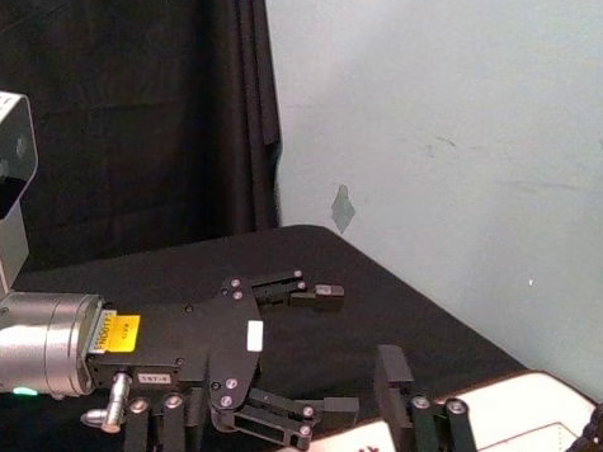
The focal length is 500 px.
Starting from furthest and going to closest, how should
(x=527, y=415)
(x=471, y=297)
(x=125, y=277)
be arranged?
(x=125, y=277)
(x=471, y=297)
(x=527, y=415)

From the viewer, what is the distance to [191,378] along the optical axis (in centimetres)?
14.6

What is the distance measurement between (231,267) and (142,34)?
430 millimetres

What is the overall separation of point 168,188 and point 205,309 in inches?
25.24

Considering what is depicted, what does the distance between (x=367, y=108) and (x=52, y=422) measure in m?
0.481

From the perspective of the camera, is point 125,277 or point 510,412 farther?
point 125,277

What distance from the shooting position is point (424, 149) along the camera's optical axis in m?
0.550

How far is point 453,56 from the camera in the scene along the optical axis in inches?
19.13

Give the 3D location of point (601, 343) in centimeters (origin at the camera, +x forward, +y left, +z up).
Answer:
(40.7, -23.4, -9.1)

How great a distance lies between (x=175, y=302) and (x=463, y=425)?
0.499m

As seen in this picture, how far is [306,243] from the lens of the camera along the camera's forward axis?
0.734m

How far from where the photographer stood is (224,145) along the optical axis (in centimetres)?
89.4

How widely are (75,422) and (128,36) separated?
0.617 metres

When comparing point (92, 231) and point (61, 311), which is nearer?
point (61, 311)

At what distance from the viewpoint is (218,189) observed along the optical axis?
94.5 cm

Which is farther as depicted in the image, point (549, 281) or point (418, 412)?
point (549, 281)

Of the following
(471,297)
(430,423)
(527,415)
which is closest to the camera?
(430,423)

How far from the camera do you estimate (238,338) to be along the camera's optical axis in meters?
0.287

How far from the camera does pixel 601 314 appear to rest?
0.402m

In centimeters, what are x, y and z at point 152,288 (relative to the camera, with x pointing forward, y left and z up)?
(62.3, 18.7, -7.9)

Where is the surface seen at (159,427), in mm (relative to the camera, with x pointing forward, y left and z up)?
(130, 37, -53)

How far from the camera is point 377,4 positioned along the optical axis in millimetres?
573

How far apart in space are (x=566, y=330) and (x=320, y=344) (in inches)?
8.53
